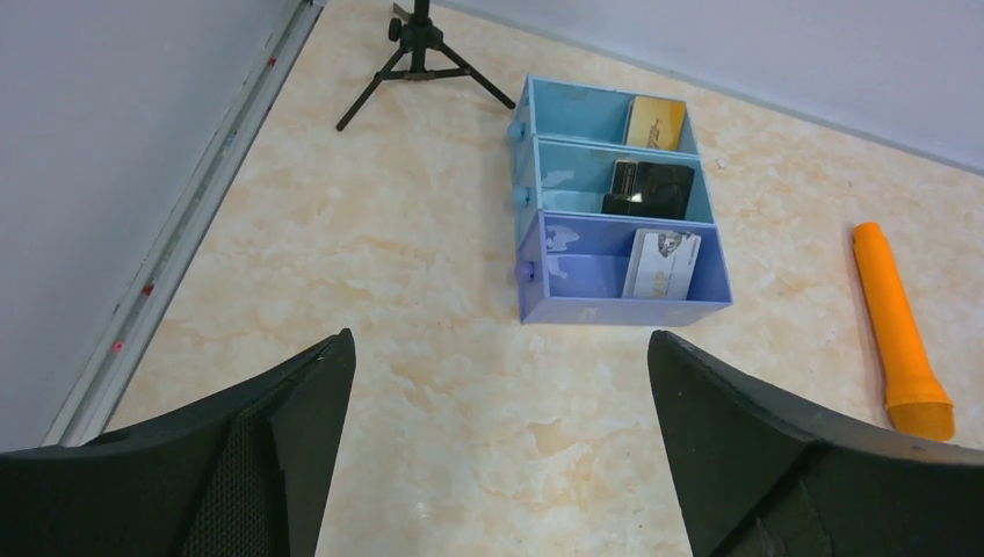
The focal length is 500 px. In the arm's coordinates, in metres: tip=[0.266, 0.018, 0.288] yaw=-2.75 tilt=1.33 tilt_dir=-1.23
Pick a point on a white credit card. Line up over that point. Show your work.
White credit card: at (664, 248)
Where the gripper would land: (432, 455)
Offset right in the image ≈ 0.189 m
Offset up in the image ≈ 0.170 m
Image right, in the arm's axes = (cos(yaw), sin(yaw)) = (cos(-2.75), sin(-2.75)) = (-0.924, -0.382)
Image up, in the arm's axes = (-sin(yaw), cos(yaw)) = (0.382, -0.924)
Move = offset right × image right + offset up × image up = 0.189 × (-0.924, -0.382) + 0.170 × (0.382, -0.924) = (-0.110, -0.229) m
Target = tip + move = (0.266, 0.018) + (-0.110, -0.229) = (0.156, -0.211) m
Distance to move = √((-0.110)² + (-0.229)²) = 0.254 m
Already lined up (within 0.02 m)? 0.254 ≥ 0.02, so no
